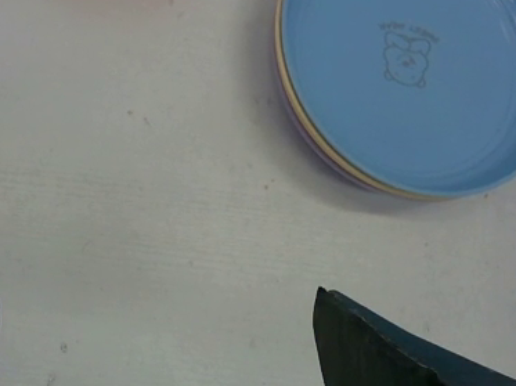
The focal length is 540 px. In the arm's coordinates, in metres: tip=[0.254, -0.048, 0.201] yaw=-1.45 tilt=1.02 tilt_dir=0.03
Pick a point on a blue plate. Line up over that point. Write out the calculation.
Blue plate: pixel (425, 46)
Where the gripper would land: (120, 328)
Offset right in the image ≈ 0.201 m
Offset up in the image ≈ 0.188 m
Image right, in the arm's axes = (cos(yaw), sin(yaw)) = (cos(-1.45), sin(-1.45)) = (0.121, -0.993)
Image up, in the arm's axes = (-sin(yaw), cos(yaw)) = (0.993, 0.121)
Move = offset right * image right + offset up * image up = 0.201 * (0.121, -0.993) + 0.188 * (0.993, 0.121) = (0.211, -0.177) m
Target = tip + move = (0.254, -0.048) + (0.211, -0.177) = (0.465, -0.225) m
Length of the move = sqrt(0.211^2 + (-0.177)^2) = 0.275 m
Lined up to begin with (within 0.02 m)? 0.275 >= 0.02, so no
